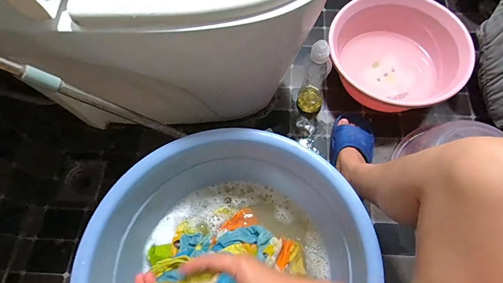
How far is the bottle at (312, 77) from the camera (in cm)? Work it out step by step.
Edges: (324, 39), (305, 113)
True span: about 18.3 cm
Span in the image = sqrt((324 - 305)^2 + (113 - 39)^2) = 76 px
Focal length: about 310 px
Distance = focal length * true span / span in the image = 310 * 18.3 / 76 = 74.6 cm
